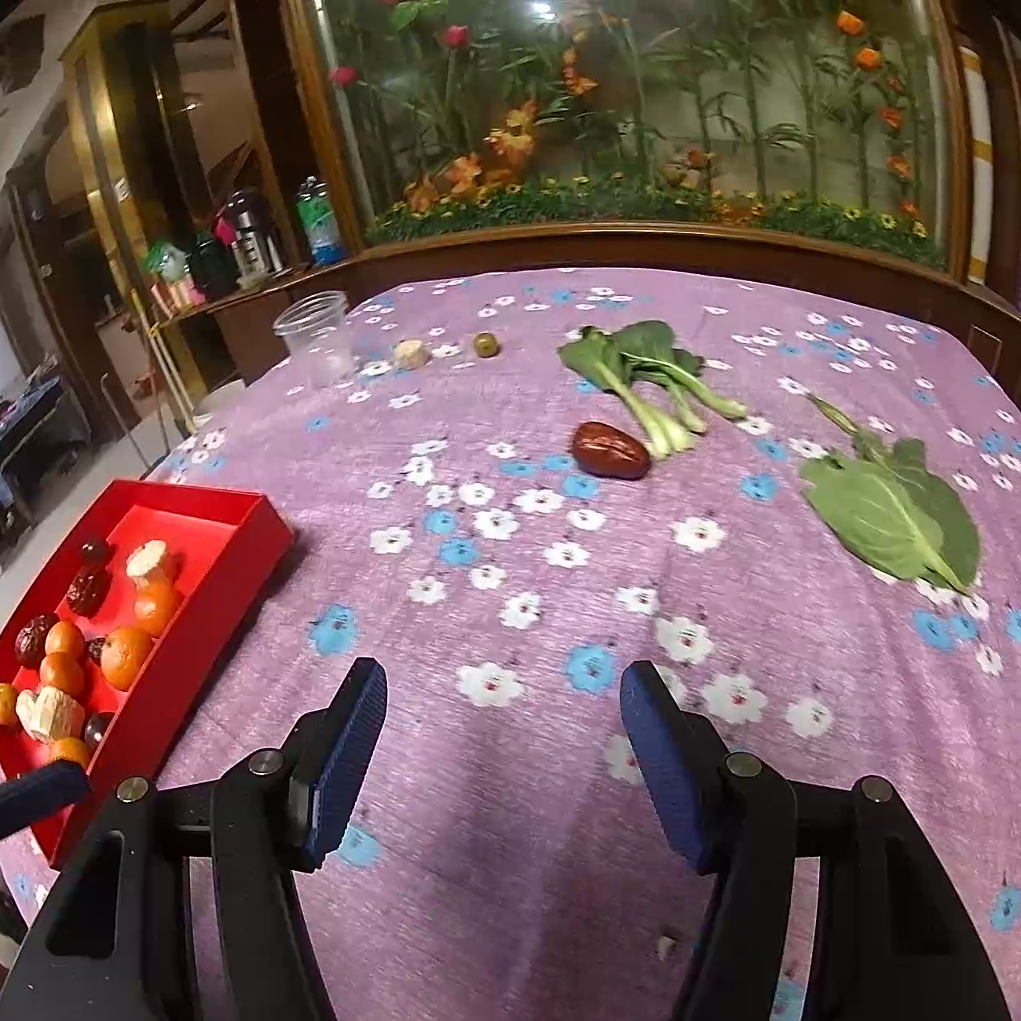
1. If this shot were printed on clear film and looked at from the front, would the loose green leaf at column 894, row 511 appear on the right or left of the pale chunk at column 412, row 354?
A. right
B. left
A
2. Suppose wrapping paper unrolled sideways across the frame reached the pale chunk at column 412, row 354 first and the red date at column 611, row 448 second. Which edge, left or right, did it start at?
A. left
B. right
A
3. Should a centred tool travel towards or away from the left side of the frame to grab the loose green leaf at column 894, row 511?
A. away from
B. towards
A
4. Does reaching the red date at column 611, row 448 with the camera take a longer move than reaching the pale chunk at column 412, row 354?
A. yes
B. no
B
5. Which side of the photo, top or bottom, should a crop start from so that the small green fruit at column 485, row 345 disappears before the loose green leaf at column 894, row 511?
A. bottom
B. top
B
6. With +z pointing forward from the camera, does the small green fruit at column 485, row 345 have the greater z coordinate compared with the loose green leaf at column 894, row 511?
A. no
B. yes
B
